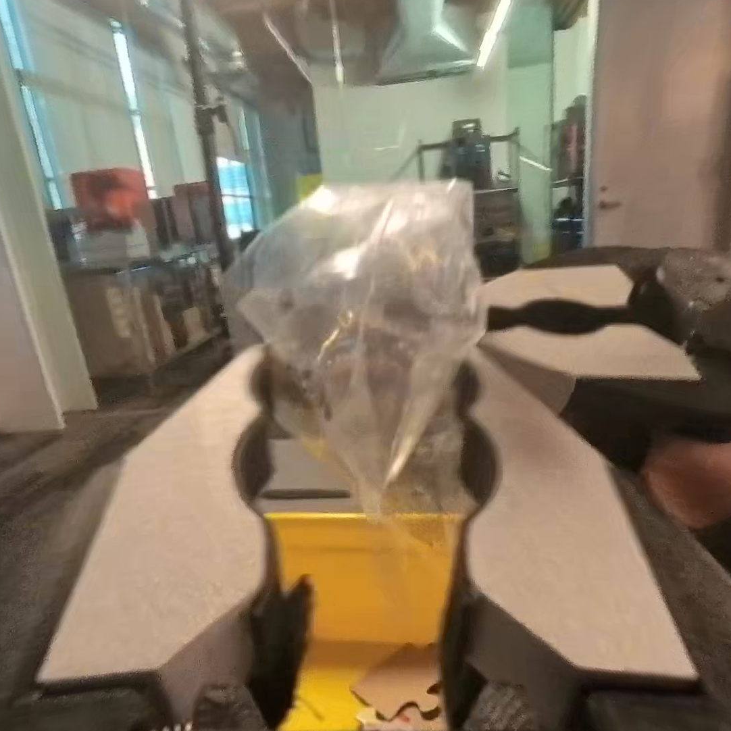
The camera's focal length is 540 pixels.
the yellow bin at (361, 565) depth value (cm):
37.8
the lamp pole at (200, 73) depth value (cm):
80.0
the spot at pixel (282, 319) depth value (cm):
12.3
